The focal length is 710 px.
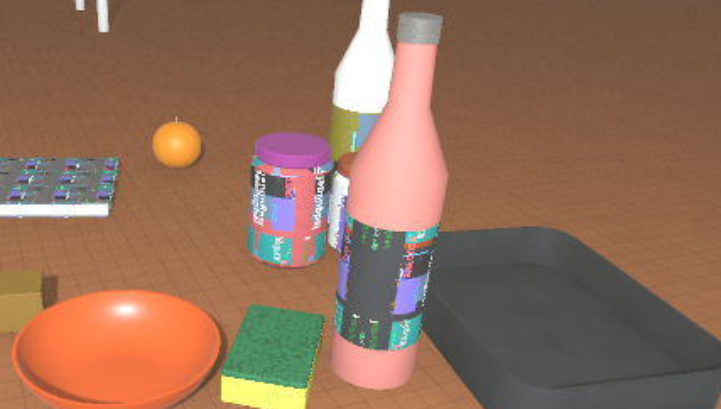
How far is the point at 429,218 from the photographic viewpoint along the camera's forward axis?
560 millimetres

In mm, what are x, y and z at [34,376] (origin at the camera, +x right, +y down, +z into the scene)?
(-261, 137, 534)

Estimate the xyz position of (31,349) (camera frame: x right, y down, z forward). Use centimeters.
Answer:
(-27.3, 11.9, 55.4)

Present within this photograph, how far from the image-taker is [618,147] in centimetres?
133.2

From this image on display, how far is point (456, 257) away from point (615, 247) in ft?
0.761

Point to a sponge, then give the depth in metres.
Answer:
(272, 359), 0.577 metres

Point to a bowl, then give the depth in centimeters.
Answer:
(115, 354), 60.1 centimeters

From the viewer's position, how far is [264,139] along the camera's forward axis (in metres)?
0.779

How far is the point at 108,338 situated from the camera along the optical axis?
61.2cm

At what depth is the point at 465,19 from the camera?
2.573 meters

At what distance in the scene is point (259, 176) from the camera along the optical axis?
756 millimetres

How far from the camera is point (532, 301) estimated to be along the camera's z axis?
2.559 ft

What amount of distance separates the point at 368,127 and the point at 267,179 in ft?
0.536

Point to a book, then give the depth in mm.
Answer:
[17,188], 872 mm

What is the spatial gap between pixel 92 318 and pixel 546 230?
51.2cm

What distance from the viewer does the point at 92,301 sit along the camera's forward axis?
0.615m
